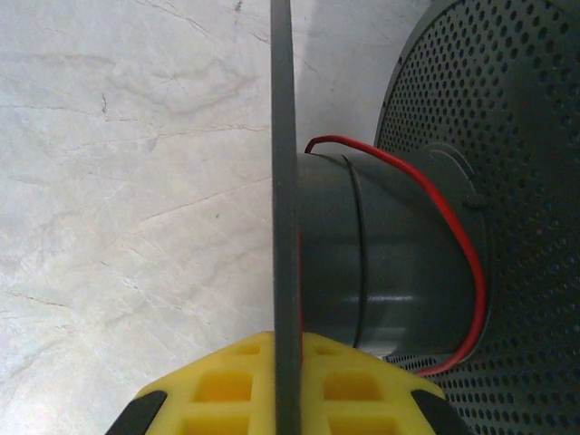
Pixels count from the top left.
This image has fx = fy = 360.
Q1. Could you estimate how far the surface at (238,62) is from the camera? No need to be exact.
A1. 245 millimetres, roughly.

Q2. Checking: how far is the surface at (132,65) from my camera right now? No need to be exact.
A2. Depth: 242 millimetres.

Q3. Can you tell how far the surface at (227,86) is from the camera? No need to be exact.
A3. Its depth is about 245 millimetres.

Q4. depth of the surface at (265,133)
No need to be exact.
A4. Estimated at 249 millimetres.

